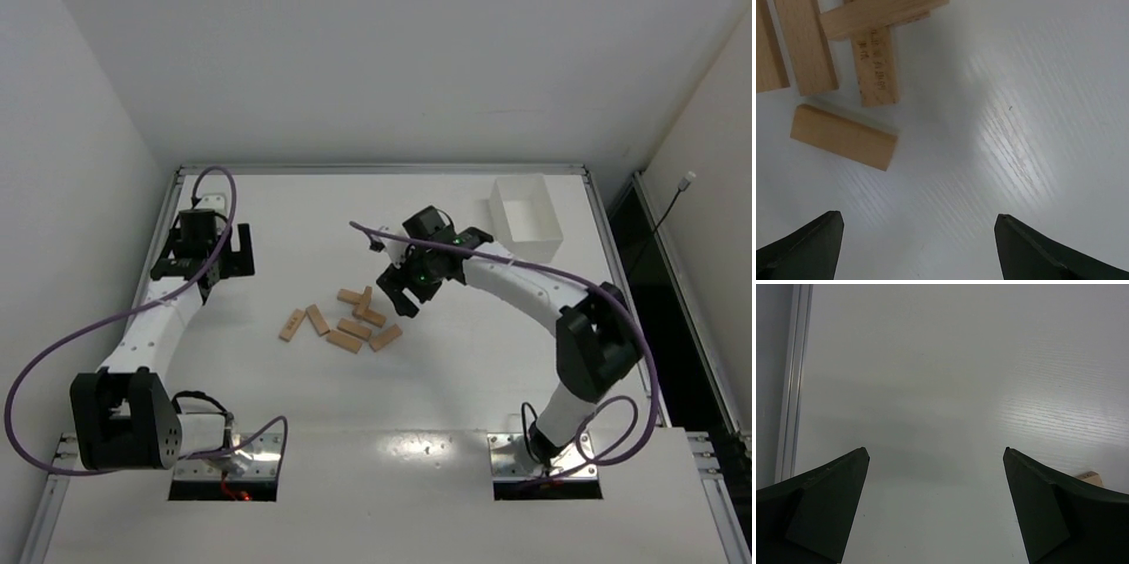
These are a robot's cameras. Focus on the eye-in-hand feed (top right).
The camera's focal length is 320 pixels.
1. How far would the fingers have to move in a straight line to touch the single block at (845, 136), in cm? Round it.
11cm.
